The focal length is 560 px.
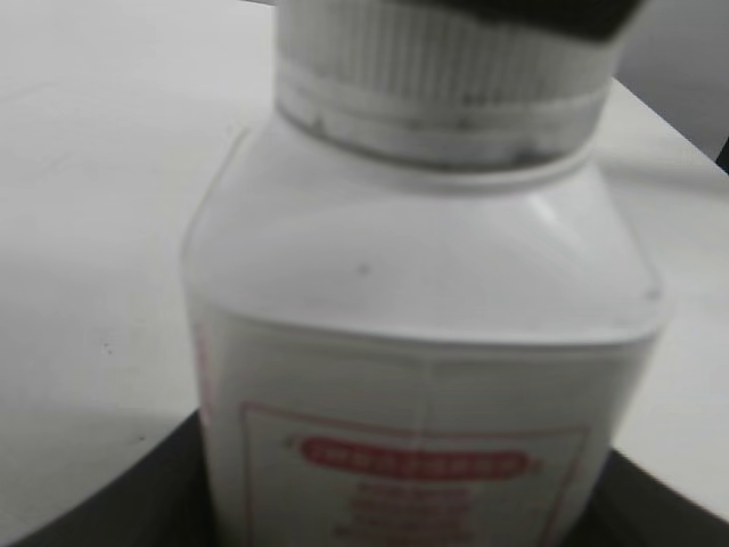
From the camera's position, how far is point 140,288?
0.18 metres

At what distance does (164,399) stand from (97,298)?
48 mm

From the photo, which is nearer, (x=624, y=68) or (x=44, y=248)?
(x=44, y=248)

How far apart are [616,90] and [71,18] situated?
1.460ft

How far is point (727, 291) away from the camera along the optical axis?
0.23 metres

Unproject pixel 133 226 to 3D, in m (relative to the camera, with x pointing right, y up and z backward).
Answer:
(-0.086, 0.011, -0.210)

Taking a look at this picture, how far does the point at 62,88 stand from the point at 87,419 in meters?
0.24

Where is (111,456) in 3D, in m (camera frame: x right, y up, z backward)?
(-0.058, -0.046, -0.129)

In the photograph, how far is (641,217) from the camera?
0.28 meters

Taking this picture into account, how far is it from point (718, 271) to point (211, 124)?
0.832 feet

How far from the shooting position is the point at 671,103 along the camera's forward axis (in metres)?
0.61

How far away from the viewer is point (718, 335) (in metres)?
0.20

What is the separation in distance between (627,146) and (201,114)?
0.27 meters

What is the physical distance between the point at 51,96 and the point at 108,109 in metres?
0.03

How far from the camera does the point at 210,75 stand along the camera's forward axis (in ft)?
1.21

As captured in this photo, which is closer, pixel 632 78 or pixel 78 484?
pixel 78 484

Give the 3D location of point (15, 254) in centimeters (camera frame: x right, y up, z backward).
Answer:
(-11.4, 0.0, -18.5)

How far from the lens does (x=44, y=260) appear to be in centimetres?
18.5

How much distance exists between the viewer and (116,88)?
32.6 cm

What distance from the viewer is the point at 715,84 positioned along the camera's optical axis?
60.6 cm

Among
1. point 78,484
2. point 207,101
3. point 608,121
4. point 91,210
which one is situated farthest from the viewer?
point 608,121

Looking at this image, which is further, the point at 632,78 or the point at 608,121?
the point at 632,78

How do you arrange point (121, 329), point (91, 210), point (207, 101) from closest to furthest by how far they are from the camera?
point (121, 329) < point (91, 210) < point (207, 101)
